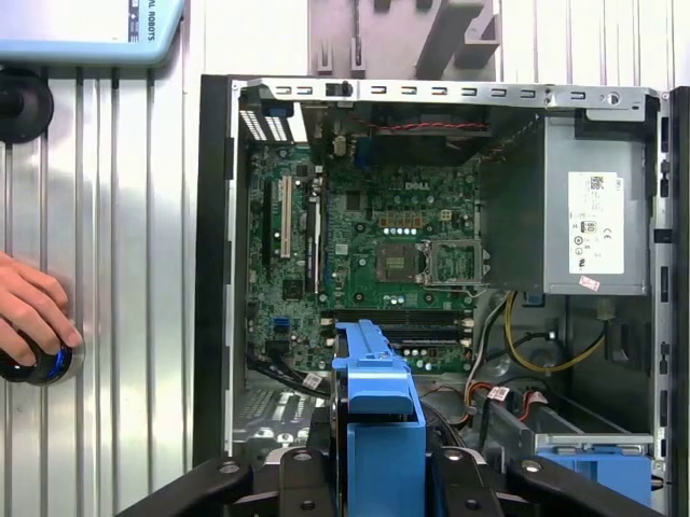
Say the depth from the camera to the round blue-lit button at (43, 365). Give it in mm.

428mm

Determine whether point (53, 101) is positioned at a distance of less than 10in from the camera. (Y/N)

N

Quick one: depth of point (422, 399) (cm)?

45.5cm

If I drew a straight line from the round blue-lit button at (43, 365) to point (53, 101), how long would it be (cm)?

29.2cm

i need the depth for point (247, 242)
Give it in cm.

45.7cm

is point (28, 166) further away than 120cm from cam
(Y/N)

N

